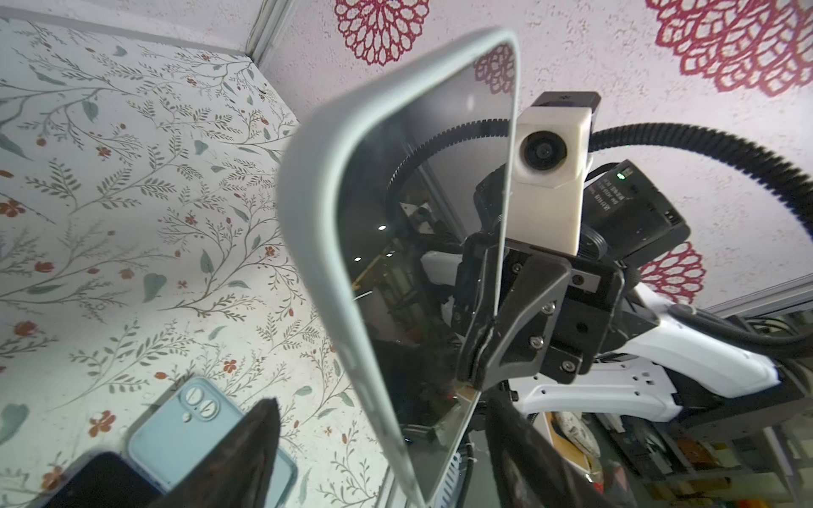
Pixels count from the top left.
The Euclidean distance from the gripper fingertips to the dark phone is 10.5 inches.
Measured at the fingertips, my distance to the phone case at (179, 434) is 10.7 inches.
